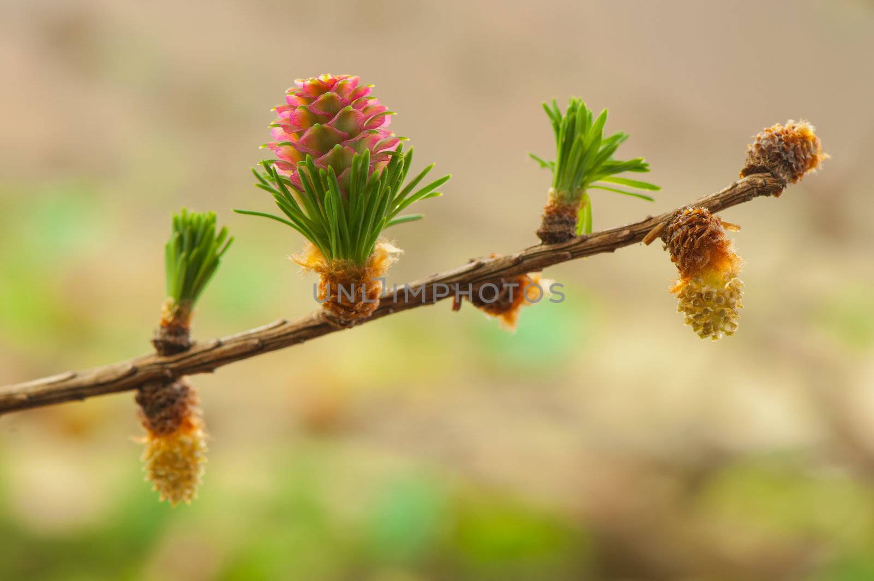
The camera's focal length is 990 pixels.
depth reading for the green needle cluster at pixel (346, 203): 3 inches
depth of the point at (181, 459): 4 inches
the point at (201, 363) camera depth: 4 inches
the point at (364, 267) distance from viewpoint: 3 inches
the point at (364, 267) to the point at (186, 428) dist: 1 inch
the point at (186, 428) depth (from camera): 4 inches
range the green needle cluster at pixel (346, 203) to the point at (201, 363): 1 inch
